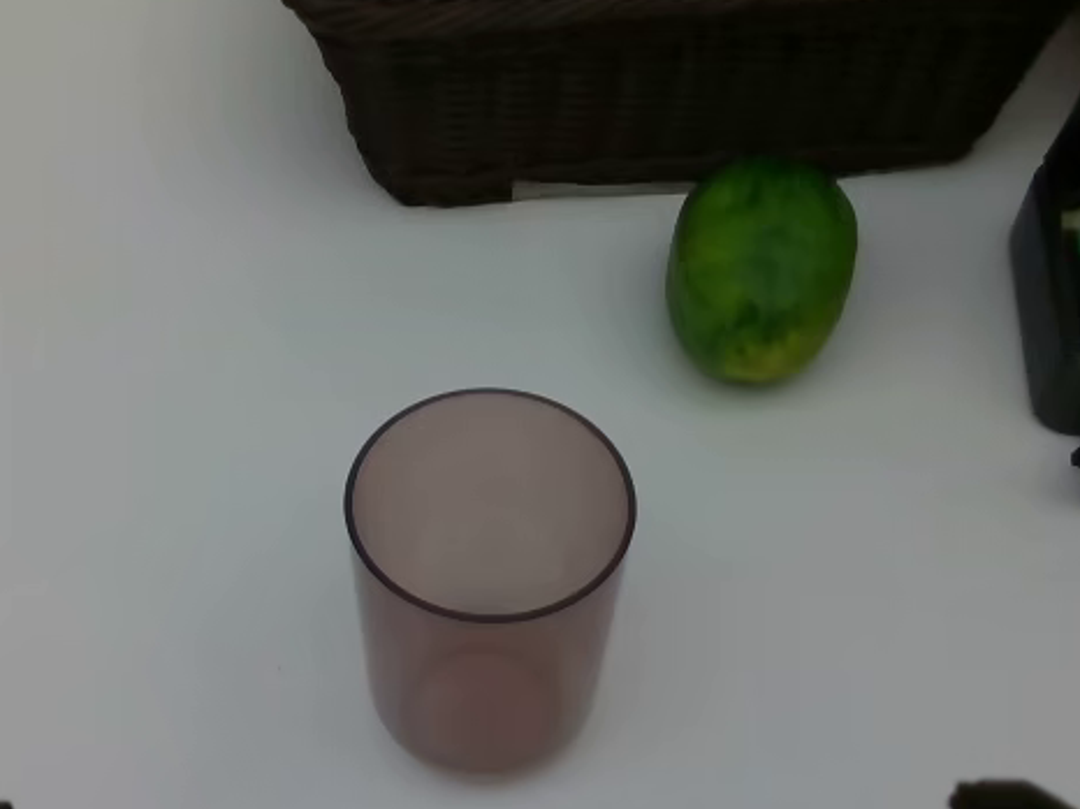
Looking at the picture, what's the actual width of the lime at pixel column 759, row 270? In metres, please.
About 0.059 metres.
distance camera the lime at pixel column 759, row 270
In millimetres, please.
About 448 millimetres.
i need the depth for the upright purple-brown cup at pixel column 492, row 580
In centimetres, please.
About 38.9 centimetres.
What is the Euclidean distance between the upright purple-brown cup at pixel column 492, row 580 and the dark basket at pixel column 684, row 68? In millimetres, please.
About 217 millimetres.
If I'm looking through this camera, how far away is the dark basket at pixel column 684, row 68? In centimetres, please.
About 49.9 centimetres.
